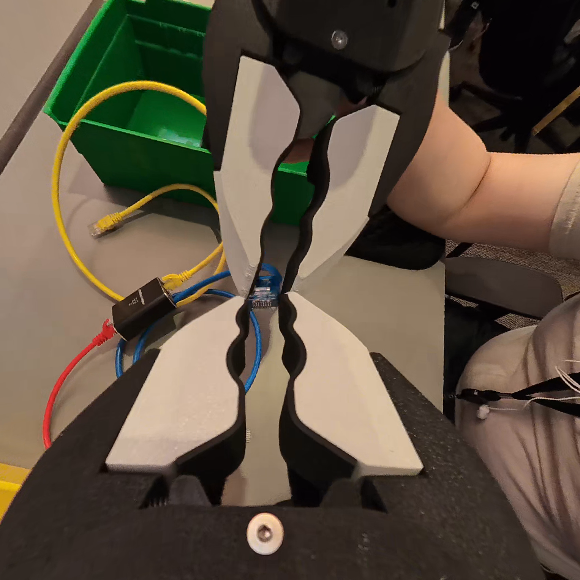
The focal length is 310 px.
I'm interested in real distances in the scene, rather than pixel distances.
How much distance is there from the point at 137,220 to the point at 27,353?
0.627 ft

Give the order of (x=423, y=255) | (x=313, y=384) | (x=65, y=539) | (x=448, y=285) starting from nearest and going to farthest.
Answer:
(x=65, y=539) < (x=313, y=384) < (x=423, y=255) < (x=448, y=285)

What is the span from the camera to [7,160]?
0.380 m

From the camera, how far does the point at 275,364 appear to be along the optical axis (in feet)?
1.101

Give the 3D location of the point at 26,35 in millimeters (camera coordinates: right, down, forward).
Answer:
(-392, -373, 467)

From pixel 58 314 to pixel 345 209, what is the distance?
332 mm

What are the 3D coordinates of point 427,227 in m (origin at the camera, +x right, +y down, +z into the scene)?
(0.173, -0.075, 0.412)

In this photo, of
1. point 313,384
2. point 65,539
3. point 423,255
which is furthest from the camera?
point 423,255

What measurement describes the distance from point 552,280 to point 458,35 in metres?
1.829

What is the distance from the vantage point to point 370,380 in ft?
0.275

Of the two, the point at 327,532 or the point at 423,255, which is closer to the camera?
the point at 327,532

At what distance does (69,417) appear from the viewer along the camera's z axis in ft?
0.908

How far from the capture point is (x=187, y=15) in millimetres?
397

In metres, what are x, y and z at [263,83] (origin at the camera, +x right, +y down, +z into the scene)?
(-0.011, -0.077, 0.124)

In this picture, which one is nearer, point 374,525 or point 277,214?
point 374,525

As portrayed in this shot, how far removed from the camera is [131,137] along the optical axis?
30.4 cm

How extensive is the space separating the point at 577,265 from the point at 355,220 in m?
1.766

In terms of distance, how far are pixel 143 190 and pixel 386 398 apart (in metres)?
0.406

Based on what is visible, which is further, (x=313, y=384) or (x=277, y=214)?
(x=277, y=214)

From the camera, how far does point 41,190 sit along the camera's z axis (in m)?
0.370

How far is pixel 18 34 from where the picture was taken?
0.464 metres

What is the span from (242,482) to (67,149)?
0.460m

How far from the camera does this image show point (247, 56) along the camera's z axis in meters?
0.123
